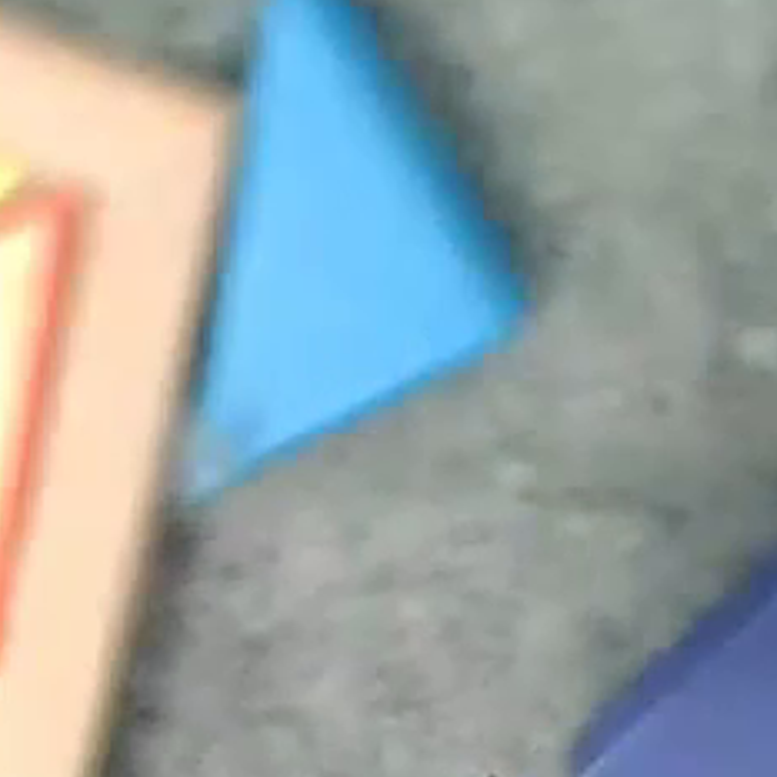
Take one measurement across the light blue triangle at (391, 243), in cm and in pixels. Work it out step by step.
Actual size ≈ 2.4 cm
Opposite edges: (232, 216), (518, 265)
Size in the image = √((518 − 232)² + (265 − 216)²) = 290 px
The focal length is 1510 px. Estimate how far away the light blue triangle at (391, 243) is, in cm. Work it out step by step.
Distance from the camera = focal length × actual size ÷ size in the image = 1510 × 2.4 ÷ 290 = 12.5 cm
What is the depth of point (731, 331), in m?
0.133
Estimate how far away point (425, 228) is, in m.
0.121
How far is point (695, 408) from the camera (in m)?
0.136
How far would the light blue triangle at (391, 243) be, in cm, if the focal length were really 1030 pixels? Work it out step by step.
Distance from the camera = focal length × actual size ÷ size in the image = 1030 × 2.4 ÷ 290 = 8.5 cm
